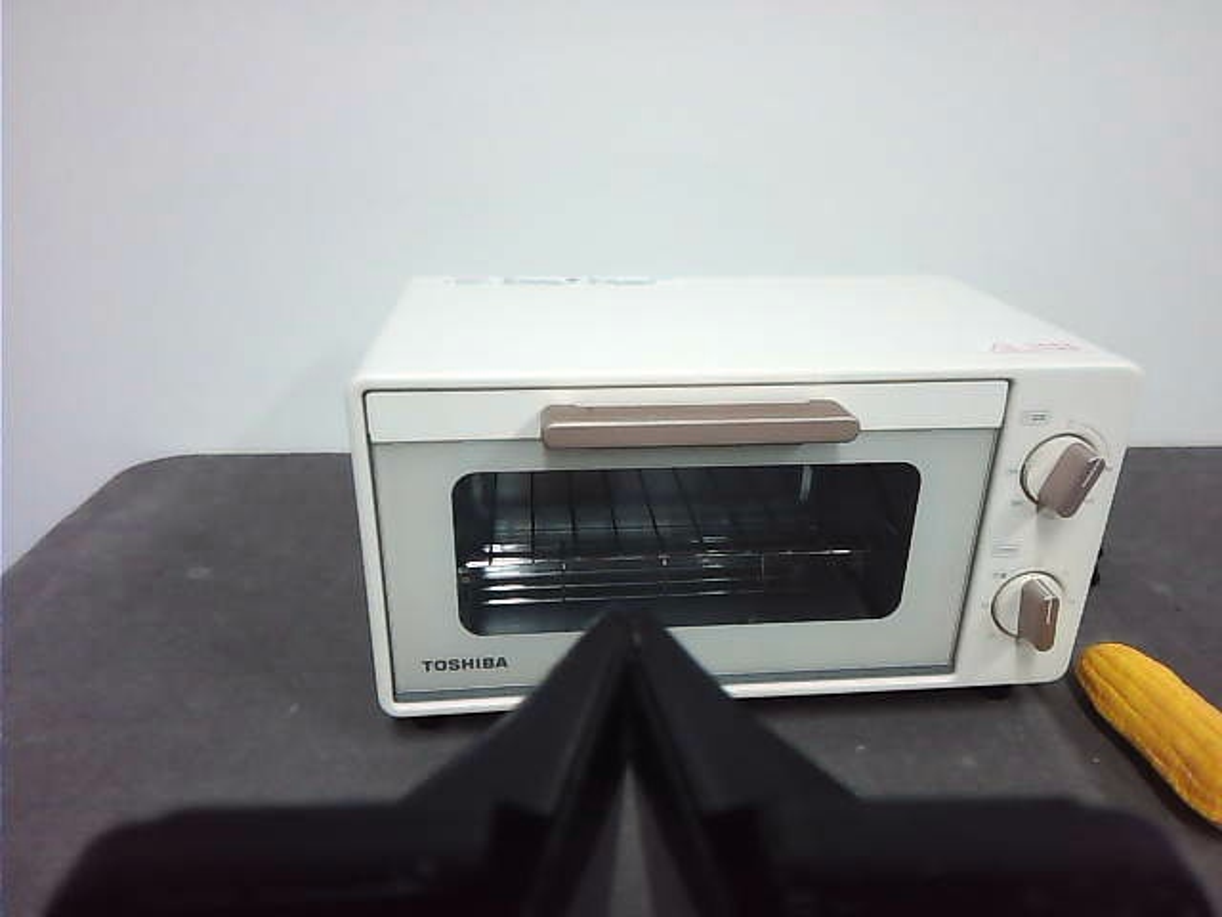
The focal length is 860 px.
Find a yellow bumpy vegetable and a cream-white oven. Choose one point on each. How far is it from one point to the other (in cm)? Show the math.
Yellow bumpy vegetable: at (1138, 696), depth ≈ 45.1 cm
Cream-white oven: at (909, 463), depth ≈ 40.8 cm
Difference across the image ≈ 17.9 cm
Depth difference = 45.1 − 40.8 = 4.3 cm
Straight-line distance = √(difference across the image² + depth difference²) = √(17.9² + 4.3²) = 18.4 cm
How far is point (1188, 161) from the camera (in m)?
0.76
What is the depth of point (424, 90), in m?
0.70
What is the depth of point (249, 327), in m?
0.76
